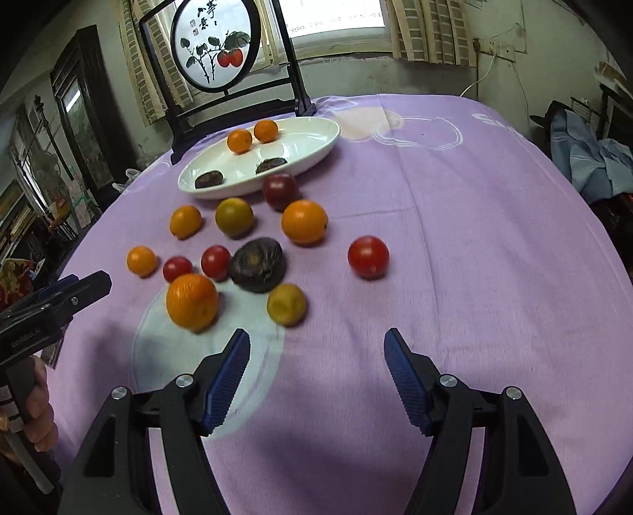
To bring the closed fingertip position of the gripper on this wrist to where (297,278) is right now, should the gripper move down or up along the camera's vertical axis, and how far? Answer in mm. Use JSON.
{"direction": "up", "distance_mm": 30}

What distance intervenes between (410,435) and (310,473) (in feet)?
0.190

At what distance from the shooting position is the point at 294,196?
0.779 feet

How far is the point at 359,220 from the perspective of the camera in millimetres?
219

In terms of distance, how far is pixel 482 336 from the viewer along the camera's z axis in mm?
125

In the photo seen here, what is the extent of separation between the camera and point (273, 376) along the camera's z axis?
0.464 ft

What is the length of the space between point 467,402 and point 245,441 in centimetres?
12.3

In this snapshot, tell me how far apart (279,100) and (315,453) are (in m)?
0.579

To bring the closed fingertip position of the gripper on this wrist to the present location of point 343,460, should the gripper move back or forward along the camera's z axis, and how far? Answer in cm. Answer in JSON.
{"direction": "back", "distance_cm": 2.9}

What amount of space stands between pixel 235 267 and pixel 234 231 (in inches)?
2.21

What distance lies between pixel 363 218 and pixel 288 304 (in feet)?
0.374

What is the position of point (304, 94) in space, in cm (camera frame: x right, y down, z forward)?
(-2.8, -37.8, 42.5)

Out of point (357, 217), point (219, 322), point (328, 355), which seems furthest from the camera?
point (357, 217)

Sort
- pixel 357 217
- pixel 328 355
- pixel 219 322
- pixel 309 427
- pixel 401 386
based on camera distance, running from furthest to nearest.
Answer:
pixel 357 217 → pixel 219 322 → pixel 328 355 → pixel 309 427 → pixel 401 386

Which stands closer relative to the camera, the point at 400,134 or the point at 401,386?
the point at 401,386

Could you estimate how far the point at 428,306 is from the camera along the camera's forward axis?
15.0 cm

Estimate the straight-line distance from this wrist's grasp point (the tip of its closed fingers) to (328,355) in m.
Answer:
0.023

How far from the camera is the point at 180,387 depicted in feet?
0.220

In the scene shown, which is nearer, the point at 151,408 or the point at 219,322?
the point at 151,408

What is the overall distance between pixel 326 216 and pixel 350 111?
348 mm

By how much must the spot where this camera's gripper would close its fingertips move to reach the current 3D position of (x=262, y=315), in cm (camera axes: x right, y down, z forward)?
(-4.2, -0.3, 4.4)

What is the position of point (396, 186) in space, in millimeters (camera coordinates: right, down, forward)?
(85, -90, 242)

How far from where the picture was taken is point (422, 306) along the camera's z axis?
0.495 feet

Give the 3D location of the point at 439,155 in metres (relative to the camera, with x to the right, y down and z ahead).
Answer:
(0.156, -0.146, 0.261)

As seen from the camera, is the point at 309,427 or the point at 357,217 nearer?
the point at 309,427

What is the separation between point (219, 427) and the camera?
0.122m

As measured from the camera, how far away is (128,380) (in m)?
0.149
